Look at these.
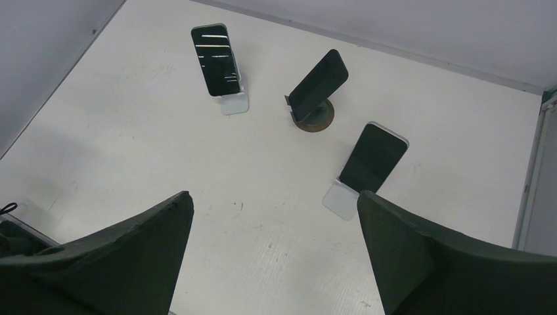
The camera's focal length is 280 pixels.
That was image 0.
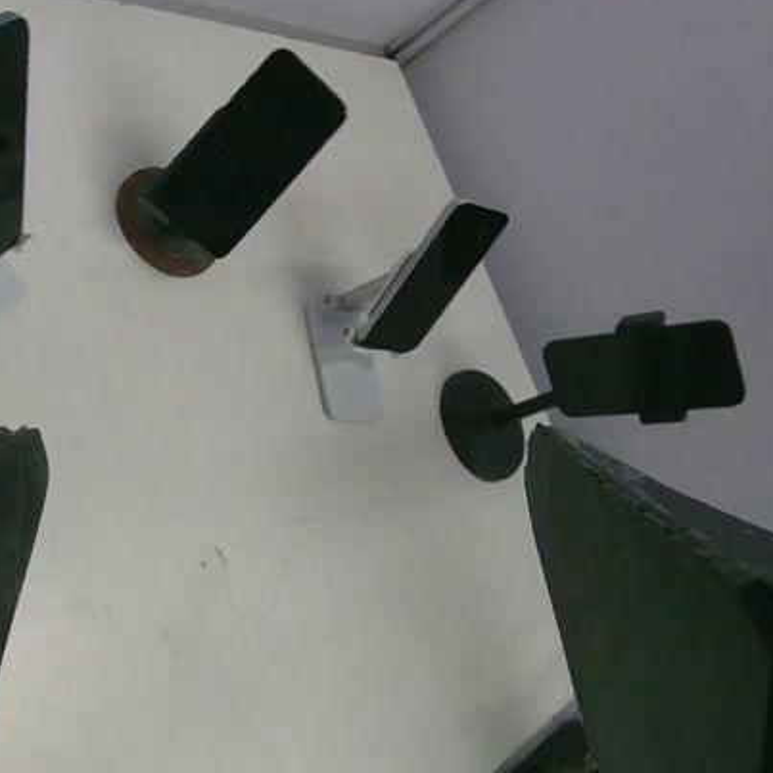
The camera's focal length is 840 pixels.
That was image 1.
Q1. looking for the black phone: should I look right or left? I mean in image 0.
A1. right

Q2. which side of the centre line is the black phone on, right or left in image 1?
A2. left

